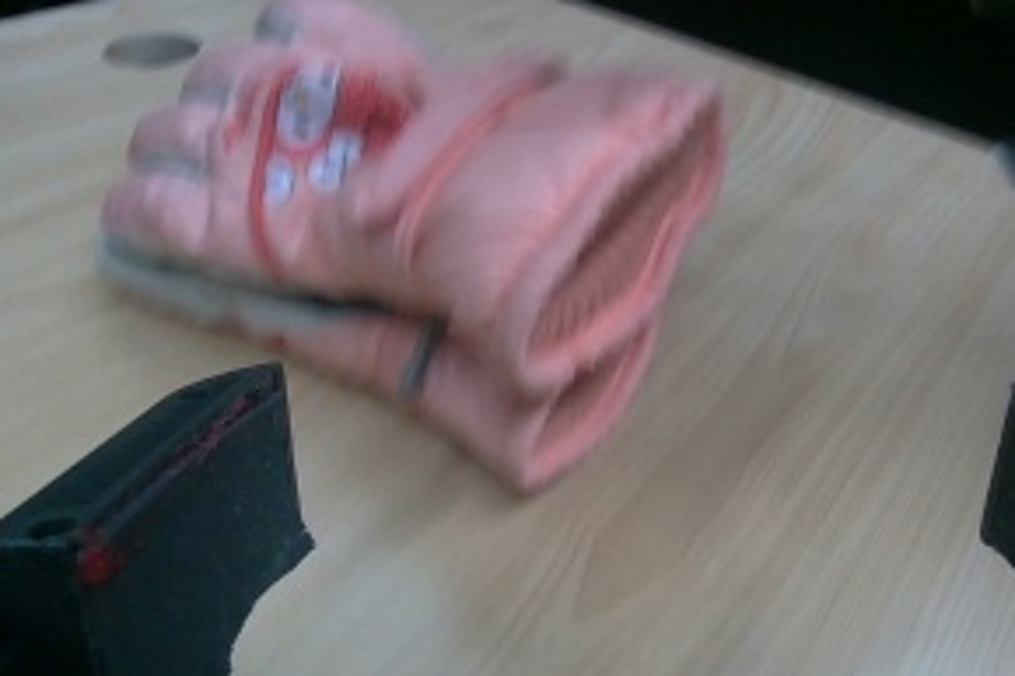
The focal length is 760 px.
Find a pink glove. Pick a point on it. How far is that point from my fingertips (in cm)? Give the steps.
Where the fingertips would meet: at (635, 426), depth: about 11.4 cm
Pink glove: at (484, 197), depth: about 18.4 cm
Ahead = object depth - fingertip depth = 18.4 - 11.4 = 7.0 cm
Right of the fingertips: about -3.0 cm
Down from the fingertips: about -5.0 cm
Total distance = sqrt(ahead^2 + right^2 + down^2) = sqrt(7.0^2 + (-3.0)^2 + (-5.0)^2) = 9.1 cm
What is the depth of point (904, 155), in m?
0.405
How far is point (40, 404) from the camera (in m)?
0.232
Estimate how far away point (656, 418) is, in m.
0.250
